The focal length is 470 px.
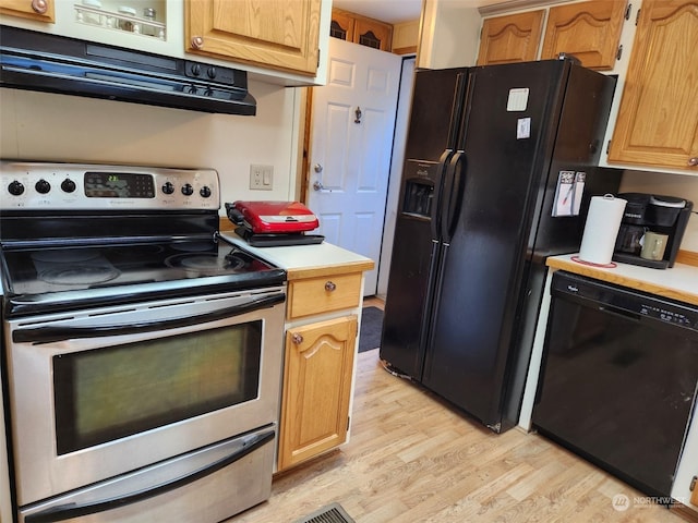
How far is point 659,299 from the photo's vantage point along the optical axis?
1795 mm

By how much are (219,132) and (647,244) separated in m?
1.94

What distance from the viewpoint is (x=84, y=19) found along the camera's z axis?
4.28ft

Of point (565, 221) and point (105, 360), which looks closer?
point (105, 360)

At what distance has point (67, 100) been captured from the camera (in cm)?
153

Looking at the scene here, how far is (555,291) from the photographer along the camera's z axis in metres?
2.14

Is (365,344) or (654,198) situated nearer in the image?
(654,198)

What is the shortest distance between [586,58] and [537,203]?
84 cm

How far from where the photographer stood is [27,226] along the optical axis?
1465 mm

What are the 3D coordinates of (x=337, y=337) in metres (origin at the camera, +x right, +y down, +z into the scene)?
(-0.04, 0.28, 1.74)

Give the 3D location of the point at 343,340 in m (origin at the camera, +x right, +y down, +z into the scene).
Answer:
(-0.02, 0.30, 1.76)

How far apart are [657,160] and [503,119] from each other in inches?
27.0

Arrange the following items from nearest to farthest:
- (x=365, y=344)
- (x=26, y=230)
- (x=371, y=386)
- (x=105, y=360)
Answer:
1. (x=105, y=360)
2. (x=26, y=230)
3. (x=371, y=386)
4. (x=365, y=344)

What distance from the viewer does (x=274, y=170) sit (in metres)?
2.04

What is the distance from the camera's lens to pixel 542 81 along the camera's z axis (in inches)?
76.1

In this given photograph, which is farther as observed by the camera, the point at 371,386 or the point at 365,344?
the point at 365,344

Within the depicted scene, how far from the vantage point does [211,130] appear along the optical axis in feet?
6.02

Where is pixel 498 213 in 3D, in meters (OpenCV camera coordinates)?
(0.68, -0.22, 2.12)

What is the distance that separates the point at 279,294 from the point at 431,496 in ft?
3.46

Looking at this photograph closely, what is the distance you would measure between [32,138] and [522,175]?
73.0 inches

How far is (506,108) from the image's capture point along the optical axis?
2.07 metres

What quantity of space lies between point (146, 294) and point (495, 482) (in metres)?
1.61

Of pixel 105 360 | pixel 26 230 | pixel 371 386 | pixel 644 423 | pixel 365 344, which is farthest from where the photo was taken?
pixel 365 344
